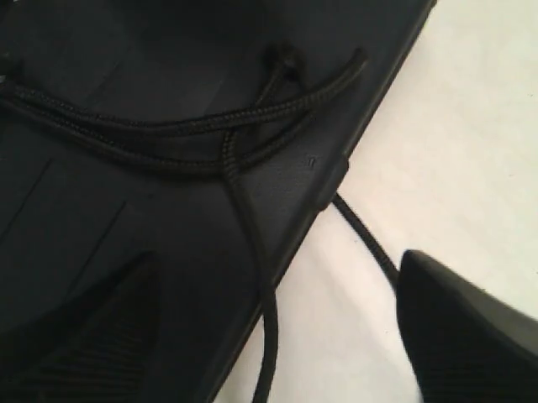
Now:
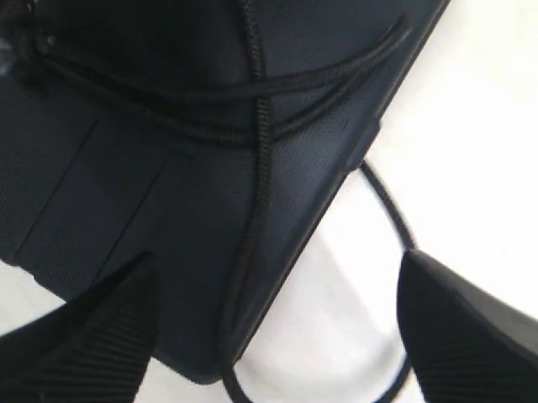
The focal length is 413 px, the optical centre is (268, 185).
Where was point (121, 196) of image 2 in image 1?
[79, 240]
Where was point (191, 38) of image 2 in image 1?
[151, 69]
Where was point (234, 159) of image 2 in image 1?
[201, 195]
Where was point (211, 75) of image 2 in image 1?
[173, 107]
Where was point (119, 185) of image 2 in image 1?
[77, 228]
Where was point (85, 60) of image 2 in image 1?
[38, 96]
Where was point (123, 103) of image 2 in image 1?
[80, 140]
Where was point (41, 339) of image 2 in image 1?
on the gripper
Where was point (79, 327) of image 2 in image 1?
on the gripper
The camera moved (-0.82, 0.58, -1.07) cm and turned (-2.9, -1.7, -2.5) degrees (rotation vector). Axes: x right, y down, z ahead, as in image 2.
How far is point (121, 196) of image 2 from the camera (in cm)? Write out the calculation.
In image 1: (79, 240)
Lens distortion: small
With the camera's turn undone = (79, 240) rotated by (2.9, 1.7, 2.5) degrees = (93, 210)
Parallax in x = 93 - 121 = -28 px
Pixels from centre = 93 - 268 = -175 px
Depth = (focal length * move right - pixels from centre * move ahead) / parallax = (413 * (-0.82) - (-175) * (-1.07)) / (-28) = (-338.66 - 187.25) / (-28) = -525.91 / (-28) = 18.8 cm
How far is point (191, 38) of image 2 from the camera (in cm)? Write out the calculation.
In image 1: (151, 69)
Lens distortion: small
With the camera's turn undone = (151, 69) rotated by (2.9, 1.7, 2.5) degrees = (168, 42)
Parallax in x = 168 - 191 = -23 px
Pixels from centre = 168 - 268 = -100 px
Depth = (focal length * move right - pixels from centre * move ahead) / parallax = (413 * (-0.82) - (-100) * (-1.07)) / (-23) = (-338.66 - 107) / (-23) = -445.66 / (-23) = 19.4 cm
